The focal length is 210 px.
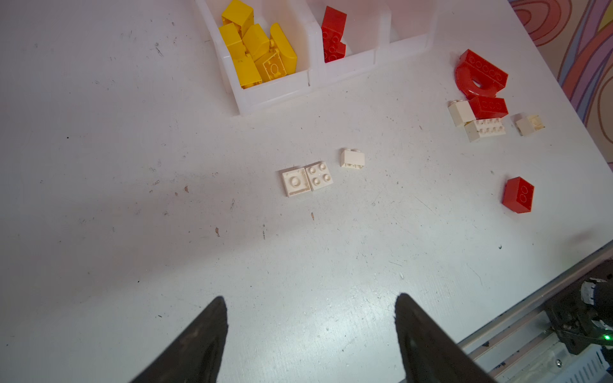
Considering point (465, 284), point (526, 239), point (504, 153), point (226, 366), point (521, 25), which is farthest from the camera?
point (521, 25)

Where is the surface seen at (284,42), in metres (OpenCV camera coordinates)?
(-0.035, -0.200, 0.316)

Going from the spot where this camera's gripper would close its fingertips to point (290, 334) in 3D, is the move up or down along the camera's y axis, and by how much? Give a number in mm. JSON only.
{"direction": "down", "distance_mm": 112}

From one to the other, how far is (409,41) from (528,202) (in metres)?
0.32

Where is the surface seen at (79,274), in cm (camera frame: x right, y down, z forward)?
(-24.3, 8.7, 22.8)

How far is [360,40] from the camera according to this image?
359 millimetres

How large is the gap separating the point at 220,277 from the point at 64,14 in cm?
39.8

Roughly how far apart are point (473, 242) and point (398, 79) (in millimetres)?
290

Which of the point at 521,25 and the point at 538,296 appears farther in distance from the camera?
the point at 521,25

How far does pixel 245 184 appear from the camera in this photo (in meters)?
0.29

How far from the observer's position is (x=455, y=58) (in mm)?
444

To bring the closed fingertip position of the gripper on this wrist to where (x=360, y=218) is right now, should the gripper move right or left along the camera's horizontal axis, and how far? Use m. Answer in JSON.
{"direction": "right", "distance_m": 0.076}

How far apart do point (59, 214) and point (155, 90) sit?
17.5cm

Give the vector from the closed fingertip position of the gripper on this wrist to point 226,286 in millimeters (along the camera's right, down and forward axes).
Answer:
(-96, 58, 160)

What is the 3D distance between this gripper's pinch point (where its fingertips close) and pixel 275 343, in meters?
0.20

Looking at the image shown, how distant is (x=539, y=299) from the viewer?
0.34 m

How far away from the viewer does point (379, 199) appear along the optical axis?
324mm

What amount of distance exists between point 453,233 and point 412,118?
0.19m

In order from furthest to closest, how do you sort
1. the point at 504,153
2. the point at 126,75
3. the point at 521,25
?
the point at 521,25 > the point at 504,153 > the point at 126,75

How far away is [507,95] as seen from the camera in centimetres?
45.0

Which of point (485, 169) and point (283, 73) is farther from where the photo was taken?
point (485, 169)

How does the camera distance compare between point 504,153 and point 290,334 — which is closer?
point 290,334

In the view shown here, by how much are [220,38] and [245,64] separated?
48 mm

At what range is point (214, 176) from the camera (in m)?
0.28

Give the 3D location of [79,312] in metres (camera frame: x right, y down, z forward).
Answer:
(-0.235, 0.120, 0.220)

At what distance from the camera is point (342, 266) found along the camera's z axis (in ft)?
0.94

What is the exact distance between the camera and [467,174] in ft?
1.23
